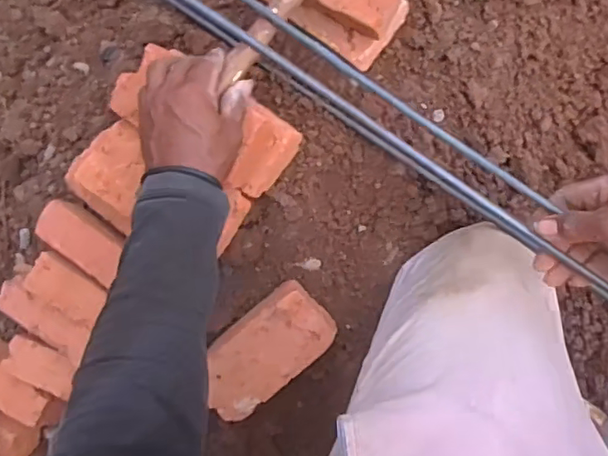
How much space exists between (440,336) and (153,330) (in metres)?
0.243

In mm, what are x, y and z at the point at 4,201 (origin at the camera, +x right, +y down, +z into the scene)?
(-369, -30, 744)

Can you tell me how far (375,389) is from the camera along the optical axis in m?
0.504

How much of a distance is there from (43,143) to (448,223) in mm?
481

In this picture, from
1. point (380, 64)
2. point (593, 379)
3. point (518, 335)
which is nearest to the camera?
point (518, 335)

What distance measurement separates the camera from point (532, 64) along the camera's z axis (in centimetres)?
60.4

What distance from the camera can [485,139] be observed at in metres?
0.618

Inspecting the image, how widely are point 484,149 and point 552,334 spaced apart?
213mm

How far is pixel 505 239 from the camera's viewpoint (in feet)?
1.840

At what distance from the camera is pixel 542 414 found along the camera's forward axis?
45.4cm

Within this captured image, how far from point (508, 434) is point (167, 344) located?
0.268 metres

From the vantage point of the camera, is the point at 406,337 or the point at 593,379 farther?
the point at 593,379

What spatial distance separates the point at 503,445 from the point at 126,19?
1.933ft

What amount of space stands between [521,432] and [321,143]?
0.334 m

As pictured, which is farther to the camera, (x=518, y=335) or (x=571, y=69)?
(x=571, y=69)

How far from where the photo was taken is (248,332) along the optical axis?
2.042 feet

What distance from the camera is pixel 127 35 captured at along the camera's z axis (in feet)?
2.201

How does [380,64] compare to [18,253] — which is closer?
[380,64]

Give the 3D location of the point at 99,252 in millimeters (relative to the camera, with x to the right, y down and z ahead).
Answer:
(-203, 26, 593)

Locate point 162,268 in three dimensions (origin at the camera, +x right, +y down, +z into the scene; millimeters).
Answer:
(-100, 30, 419)

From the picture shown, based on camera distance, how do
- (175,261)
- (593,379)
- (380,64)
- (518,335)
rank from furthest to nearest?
(593,379) → (380,64) → (518,335) → (175,261)

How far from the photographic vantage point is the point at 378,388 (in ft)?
1.642

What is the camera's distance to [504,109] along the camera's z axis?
0.615 m
